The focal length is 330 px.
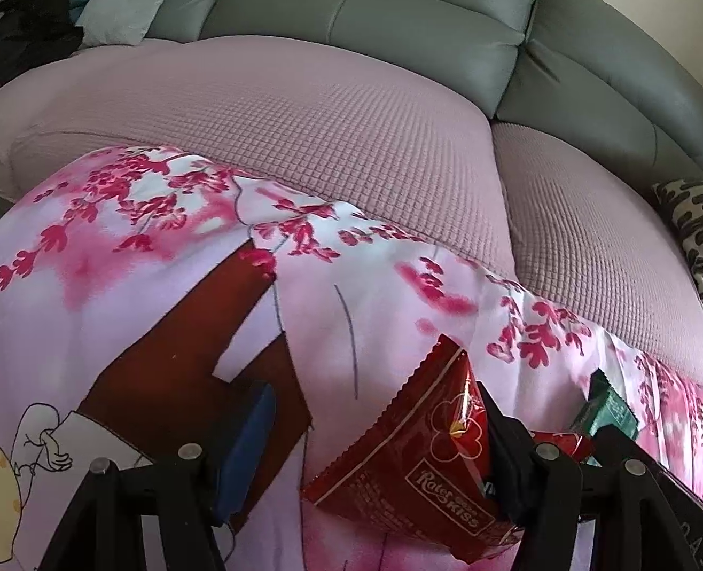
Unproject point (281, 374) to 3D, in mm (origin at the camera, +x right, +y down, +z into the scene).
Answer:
(-28, 34, 123)

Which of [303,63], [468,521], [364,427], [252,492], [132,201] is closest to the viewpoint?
[468,521]

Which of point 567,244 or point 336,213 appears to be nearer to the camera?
point 336,213

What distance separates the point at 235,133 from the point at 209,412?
250 millimetres

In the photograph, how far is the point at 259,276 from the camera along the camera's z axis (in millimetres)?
152

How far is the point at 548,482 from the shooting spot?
0.055m

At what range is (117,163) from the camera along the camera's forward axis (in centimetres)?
18.7

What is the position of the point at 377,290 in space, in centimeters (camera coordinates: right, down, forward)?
(1.3, 0.3, 16.3)

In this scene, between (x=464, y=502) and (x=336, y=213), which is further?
(x=336, y=213)

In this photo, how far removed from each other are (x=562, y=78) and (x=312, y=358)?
79.6 centimetres

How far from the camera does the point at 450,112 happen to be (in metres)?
0.449

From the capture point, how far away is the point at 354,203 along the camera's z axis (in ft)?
0.795

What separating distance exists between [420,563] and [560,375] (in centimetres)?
12.9

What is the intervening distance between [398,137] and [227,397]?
0.307 meters

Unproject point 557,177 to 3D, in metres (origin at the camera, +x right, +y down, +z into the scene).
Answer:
(0.301, -0.164, 0.395)

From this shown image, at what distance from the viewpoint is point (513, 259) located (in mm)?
292

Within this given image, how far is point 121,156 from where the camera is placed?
197mm

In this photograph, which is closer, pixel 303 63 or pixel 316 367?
pixel 316 367

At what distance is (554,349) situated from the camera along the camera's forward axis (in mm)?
166

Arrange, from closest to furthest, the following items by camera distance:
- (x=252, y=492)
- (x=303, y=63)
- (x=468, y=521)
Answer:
(x=468, y=521) < (x=252, y=492) < (x=303, y=63)

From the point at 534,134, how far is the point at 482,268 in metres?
0.545

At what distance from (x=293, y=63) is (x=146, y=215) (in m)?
0.407

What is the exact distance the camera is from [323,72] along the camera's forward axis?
0.416 m
